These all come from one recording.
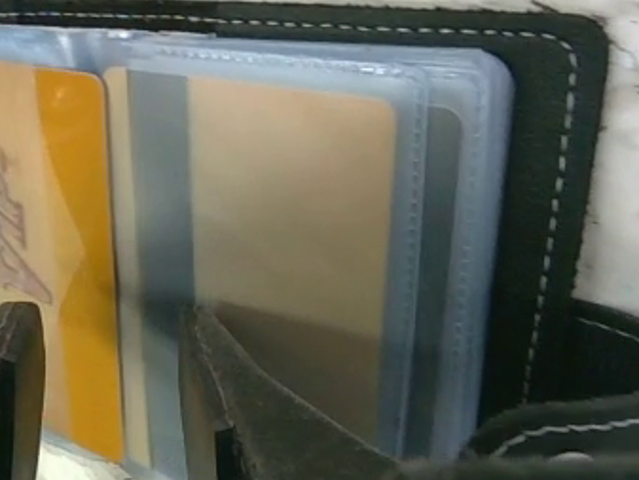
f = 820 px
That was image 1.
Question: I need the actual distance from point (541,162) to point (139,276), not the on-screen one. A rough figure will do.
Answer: approximately 7 centimeters

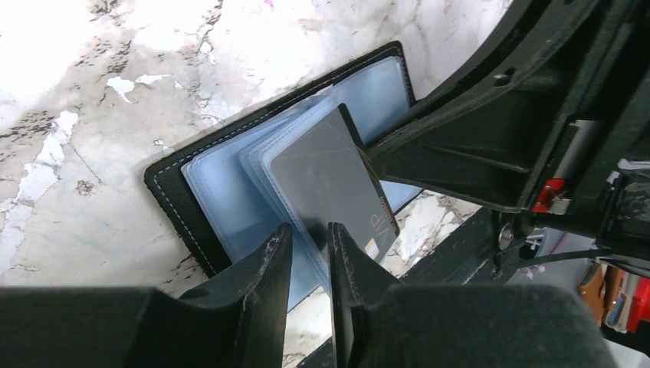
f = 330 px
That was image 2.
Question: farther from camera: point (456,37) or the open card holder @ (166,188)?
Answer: point (456,37)

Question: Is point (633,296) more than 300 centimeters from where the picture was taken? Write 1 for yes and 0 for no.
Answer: 0

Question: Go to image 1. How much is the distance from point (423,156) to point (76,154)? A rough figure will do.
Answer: approximately 7 centimeters

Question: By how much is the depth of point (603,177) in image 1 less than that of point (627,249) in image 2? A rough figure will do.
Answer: 17 centimeters

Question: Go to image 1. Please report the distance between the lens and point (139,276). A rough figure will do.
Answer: approximately 16 centimeters

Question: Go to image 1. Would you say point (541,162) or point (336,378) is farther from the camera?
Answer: point (336,378)

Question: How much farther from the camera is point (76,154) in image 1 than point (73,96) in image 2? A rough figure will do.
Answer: 4 centimeters

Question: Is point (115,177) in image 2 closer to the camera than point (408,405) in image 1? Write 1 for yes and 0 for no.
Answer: 1

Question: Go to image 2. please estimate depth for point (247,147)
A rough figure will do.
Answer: approximately 14 centimeters

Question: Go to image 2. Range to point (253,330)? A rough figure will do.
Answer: approximately 7 centimeters

